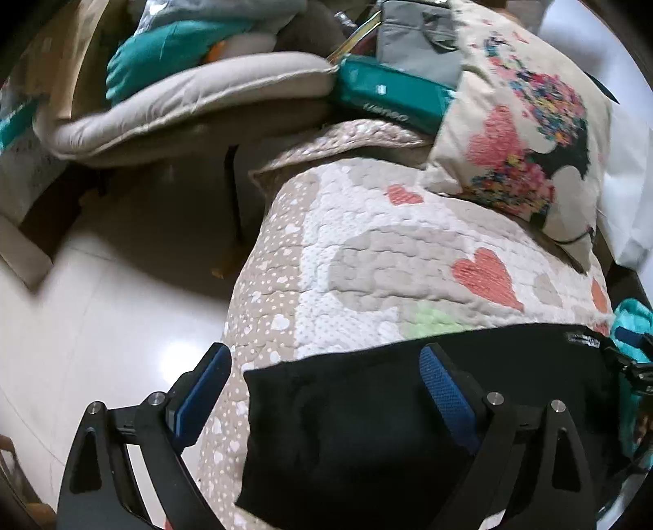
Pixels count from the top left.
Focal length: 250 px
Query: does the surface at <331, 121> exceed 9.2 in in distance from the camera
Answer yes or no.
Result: yes
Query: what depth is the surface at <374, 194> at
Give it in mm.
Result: about 252 mm
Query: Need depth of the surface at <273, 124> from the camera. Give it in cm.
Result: about 26.3 cm
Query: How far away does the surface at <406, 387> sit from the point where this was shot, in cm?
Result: about 14.6 cm
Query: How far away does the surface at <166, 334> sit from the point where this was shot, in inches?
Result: about 18.1 in
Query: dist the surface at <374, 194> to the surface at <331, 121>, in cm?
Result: about 14.0 cm
